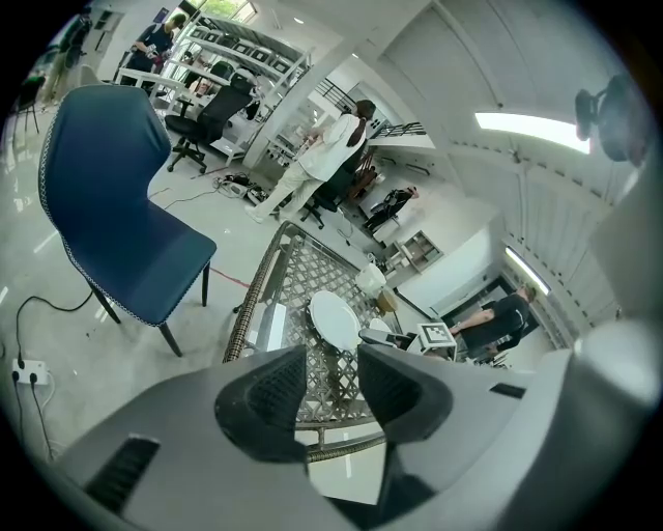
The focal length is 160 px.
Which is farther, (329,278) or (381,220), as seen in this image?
(381,220)

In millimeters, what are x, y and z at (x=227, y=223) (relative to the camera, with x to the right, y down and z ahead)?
(-888, -391, 1192)

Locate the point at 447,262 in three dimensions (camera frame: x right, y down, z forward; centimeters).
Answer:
(237.2, -11.0, 272.5)

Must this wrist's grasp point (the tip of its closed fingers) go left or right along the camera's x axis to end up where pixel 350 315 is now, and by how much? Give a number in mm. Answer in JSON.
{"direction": "right", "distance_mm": 51}

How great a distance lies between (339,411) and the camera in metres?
0.23

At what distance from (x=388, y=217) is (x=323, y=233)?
207.3 centimetres

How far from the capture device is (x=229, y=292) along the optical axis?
866 mm

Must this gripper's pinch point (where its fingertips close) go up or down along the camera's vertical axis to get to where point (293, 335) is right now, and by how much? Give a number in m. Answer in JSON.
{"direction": "down", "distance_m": 0.081}

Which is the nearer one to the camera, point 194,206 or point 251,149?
point 194,206

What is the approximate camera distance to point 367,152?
17.798 ft

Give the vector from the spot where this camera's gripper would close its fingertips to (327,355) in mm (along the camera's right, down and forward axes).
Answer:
(-12, 136, 204)

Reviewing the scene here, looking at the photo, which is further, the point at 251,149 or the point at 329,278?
the point at 251,149

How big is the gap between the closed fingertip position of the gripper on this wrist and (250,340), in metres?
0.19

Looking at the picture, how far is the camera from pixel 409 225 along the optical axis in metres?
3.64

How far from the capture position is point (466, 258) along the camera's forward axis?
267.9 cm

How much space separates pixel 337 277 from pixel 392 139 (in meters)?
5.90

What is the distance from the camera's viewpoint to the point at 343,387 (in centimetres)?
27.7

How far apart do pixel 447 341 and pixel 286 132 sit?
346.9cm

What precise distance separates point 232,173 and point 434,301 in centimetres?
487.3

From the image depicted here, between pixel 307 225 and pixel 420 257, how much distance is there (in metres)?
2.39

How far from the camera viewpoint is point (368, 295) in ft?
2.12

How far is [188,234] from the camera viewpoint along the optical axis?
0.46 metres

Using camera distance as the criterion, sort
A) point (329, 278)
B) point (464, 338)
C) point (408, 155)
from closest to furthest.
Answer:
1. point (329, 278)
2. point (464, 338)
3. point (408, 155)

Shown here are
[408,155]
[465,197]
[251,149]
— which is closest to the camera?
[251,149]

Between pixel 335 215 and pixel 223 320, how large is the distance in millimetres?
2765

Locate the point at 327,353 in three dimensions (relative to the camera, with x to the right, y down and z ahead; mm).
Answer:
(-4, 186, 318)

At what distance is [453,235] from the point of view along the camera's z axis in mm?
2668
